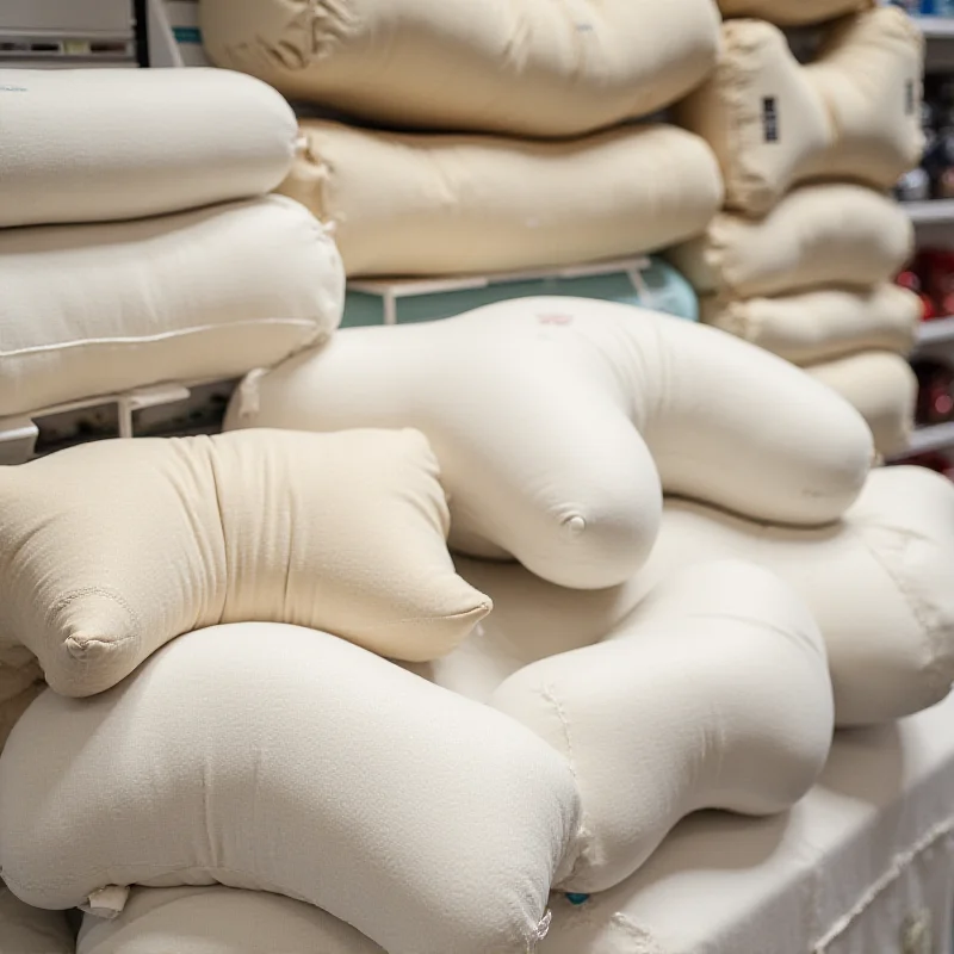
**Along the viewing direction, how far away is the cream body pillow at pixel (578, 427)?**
1.84 m

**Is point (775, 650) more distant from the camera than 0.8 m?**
Yes

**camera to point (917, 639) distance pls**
1.95 m

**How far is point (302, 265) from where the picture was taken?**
1.87 m

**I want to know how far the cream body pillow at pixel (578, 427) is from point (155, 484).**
0.44 m

